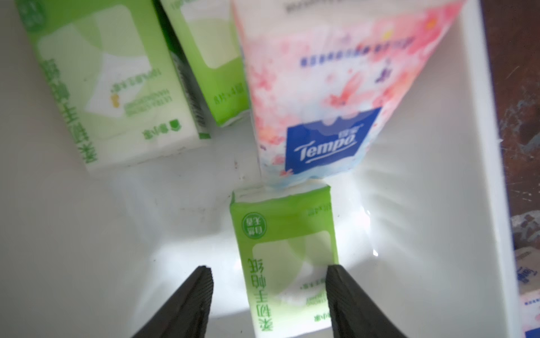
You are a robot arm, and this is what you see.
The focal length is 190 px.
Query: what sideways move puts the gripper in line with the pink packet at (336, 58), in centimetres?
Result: Maybe 1.6 centimetres to the right.
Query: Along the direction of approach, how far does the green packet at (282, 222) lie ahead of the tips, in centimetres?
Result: 0.8 centimetres from the fingertips.
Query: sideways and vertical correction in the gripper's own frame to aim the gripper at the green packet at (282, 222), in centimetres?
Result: Go 0.6 centimetres to the right and 2.5 centimetres up.
